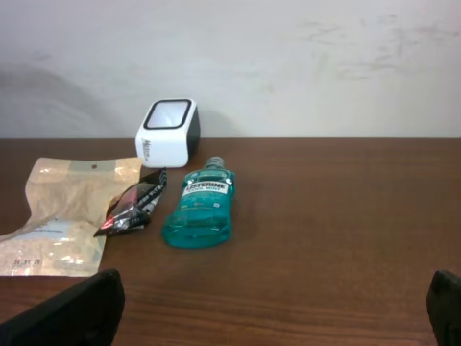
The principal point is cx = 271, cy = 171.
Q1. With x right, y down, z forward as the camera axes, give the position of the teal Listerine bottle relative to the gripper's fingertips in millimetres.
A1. -82, 25, 258

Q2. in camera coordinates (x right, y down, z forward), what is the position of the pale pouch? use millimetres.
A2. -209, 74, 297

